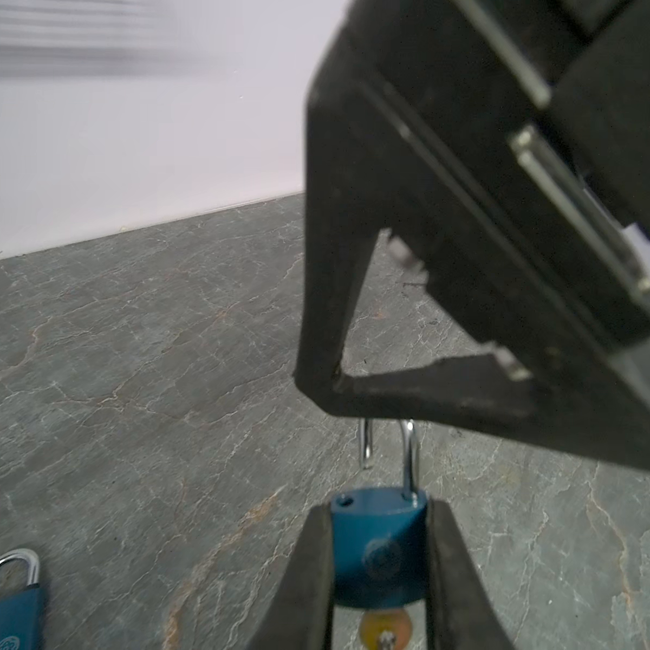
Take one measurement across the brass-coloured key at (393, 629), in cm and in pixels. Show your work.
True size ≈ 1.3 cm
Opposite edges: (358, 629), (412, 629)
Size in the image = 412 − 358 = 54 px
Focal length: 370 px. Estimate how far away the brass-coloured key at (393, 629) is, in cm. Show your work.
Depth = focal length × true size ÷ size in the image = 370 × 1.3 ÷ 54 = 8.9 cm
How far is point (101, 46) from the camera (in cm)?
41.2
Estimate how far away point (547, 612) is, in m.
0.249
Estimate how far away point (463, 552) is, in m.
0.076
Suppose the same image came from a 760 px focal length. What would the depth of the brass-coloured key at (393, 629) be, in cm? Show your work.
Depth = focal length × true size ÷ size in the image = 760 × 1.3 ÷ 54 = 18.3 cm
